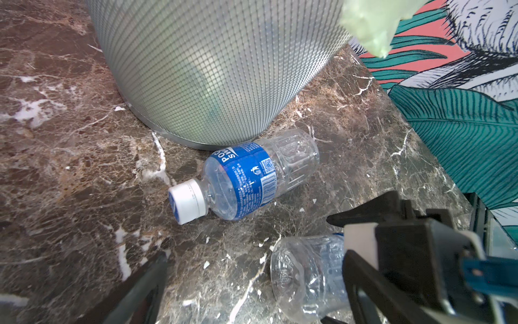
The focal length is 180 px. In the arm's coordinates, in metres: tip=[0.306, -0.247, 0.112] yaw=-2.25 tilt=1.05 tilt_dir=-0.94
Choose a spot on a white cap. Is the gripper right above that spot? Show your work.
White cap: at (186, 195)
Going straight down, the gripper lands at: (209, 265)
Error right in the image ≈ -0.034 m
Error up in the image ≈ 0.044 m
Image right, in the arm's axes = (cos(yaw), sin(yaw)) = (cos(-2.25), sin(-2.25)) = (-0.628, -0.778)
Image up, in the arm's axes = (-sin(yaw), cos(yaw)) = (0.778, -0.628)
Move = error right × image right + error up × image up = -0.034 × (-0.628, -0.778) + 0.044 × (0.778, -0.628) = (0.056, -0.001) m
New position = tip + move = (0.306, -0.247) + (0.056, -0.001) = (0.362, -0.248) m
Distance to move = √(0.056² + (-0.001)²) = 0.056 m
Lined up (within 0.02 m)? 0.056 ≥ 0.02, so no
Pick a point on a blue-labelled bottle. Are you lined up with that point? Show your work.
Blue-labelled bottle: at (249, 172)
Going straight down, the gripper lands at: (209, 265)
Error right in the image ≈ 0.012 m
Error up in the image ≈ 0.063 m
Image right, in the arm's axes = (cos(yaw), sin(yaw)) = (cos(-2.25), sin(-2.25)) = (-0.628, -0.778)
Image up, in the arm's axes = (-sin(yaw), cos(yaw)) = (0.778, -0.628)
Move = error right × image right + error up × image up = 0.012 × (-0.628, -0.778) + 0.063 × (0.778, -0.628) = (0.041, -0.049) m
New position = tip + move = (0.306, -0.247) + (0.041, -0.049) = (0.347, -0.296) m
Distance to move = √(0.041² + (-0.049)²) = 0.064 m
Lined up (within 0.02 m)? 0.064 ≥ 0.02, so no
